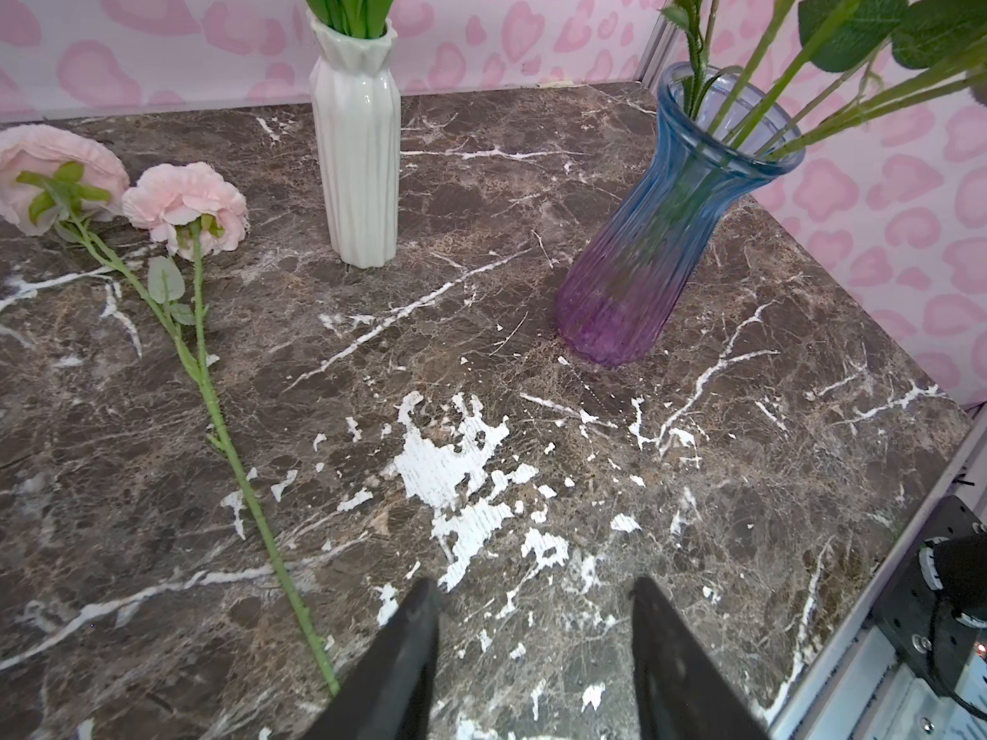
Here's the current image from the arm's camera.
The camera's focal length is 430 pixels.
To reach the purple vase at x=626, y=277, the white vase at x=355, y=97 would have to move horizontally in the image, toward the right.
Considering only the image's vertical axis, the way the white vase at x=355, y=97 lies from the purple vase at x=626, y=277 is up.
